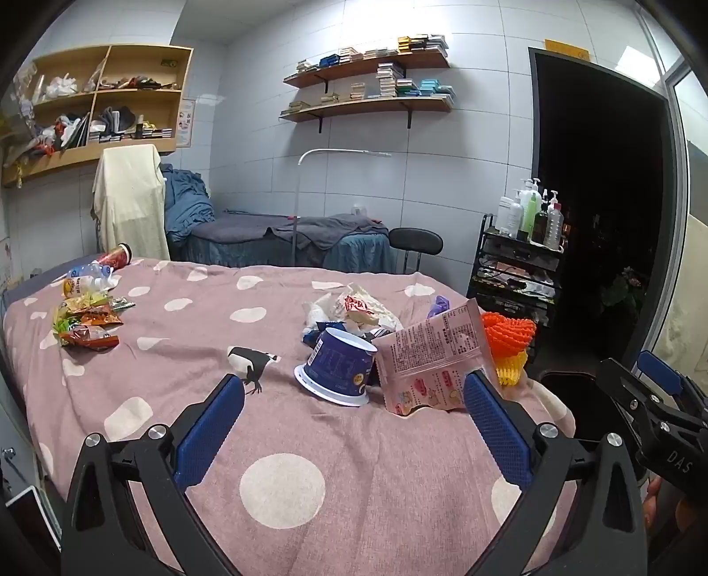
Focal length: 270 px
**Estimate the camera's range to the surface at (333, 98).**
141.0 cm

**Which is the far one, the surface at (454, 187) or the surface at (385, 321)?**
the surface at (454, 187)

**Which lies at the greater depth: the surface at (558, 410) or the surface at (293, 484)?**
the surface at (558, 410)

